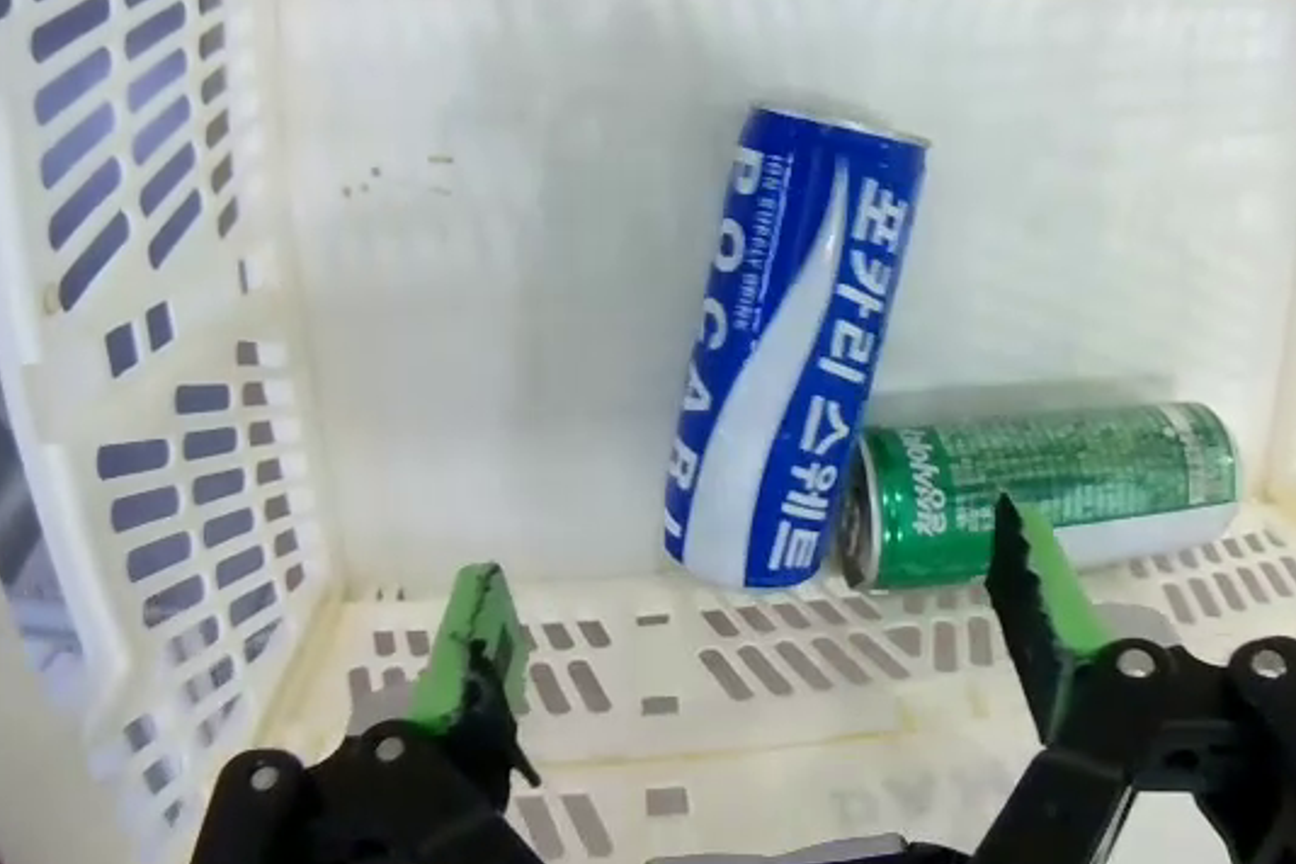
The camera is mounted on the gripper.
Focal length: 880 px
Is the claim 'the green can at <1132, 481> is not on the right side of the photo' correct?
(1) no
(2) yes
1
If the arm swaps the places of the blue can at <826, 190> and the green can at <1132, 481>, which way does the blue can at <826, 190> travel in the image, left or right?
(1) left
(2) right
2
Reading the photo as a north-up map, which of the green can at <1132, 481> or the blue can at <826, 190> would you reach first when walking in from its northern edge?
(1) the blue can
(2) the green can
1
Which half of the photo should I crop off to keep the part of the basket at <350, 57>, left or right?
(1) left
(2) right
2
